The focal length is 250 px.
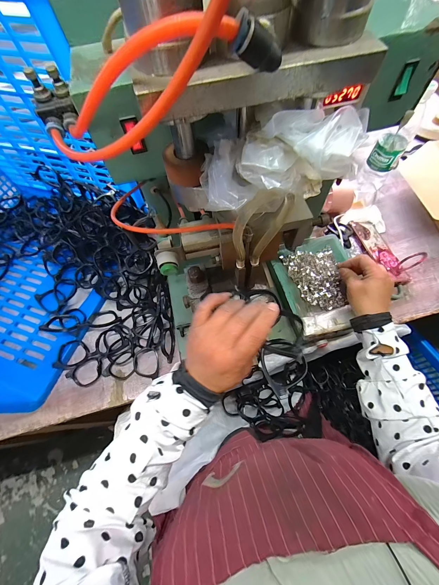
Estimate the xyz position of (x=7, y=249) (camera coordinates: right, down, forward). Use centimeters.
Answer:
(-50.7, -10.2, 59.1)

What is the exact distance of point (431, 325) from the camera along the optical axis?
124.4 centimetres

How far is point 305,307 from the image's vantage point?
451 mm

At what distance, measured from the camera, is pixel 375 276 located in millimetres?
385

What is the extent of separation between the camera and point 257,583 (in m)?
0.174

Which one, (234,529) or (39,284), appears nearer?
(234,529)

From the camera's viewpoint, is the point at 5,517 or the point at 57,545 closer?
the point at 57,545

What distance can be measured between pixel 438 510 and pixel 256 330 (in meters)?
0.205

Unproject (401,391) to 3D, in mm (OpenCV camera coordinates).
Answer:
(248, 135, 337)

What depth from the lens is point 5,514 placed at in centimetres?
98.4

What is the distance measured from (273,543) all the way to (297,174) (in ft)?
0.902

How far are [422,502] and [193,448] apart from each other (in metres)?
0.377

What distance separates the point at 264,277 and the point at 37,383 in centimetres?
45.1

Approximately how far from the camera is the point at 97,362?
0.471 metres

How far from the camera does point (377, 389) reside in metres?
0.362

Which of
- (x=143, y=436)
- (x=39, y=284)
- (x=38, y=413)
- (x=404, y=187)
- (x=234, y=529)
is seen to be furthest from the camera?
(x=404, y=187)

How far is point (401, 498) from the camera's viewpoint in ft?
0.704

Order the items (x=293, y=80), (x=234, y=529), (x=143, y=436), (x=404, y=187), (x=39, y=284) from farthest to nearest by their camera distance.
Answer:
(x=404, y=187) > (x=39, y=284) > (x=143, y=436) > (x=234, y=529) > (x=293, y=80)

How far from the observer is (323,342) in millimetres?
458

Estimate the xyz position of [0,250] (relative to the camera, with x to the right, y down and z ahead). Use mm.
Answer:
(-523, -101, 590)

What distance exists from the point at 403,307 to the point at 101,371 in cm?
61.4

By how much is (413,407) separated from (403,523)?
0.175 m

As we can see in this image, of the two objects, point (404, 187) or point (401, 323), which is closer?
point (401, 323)
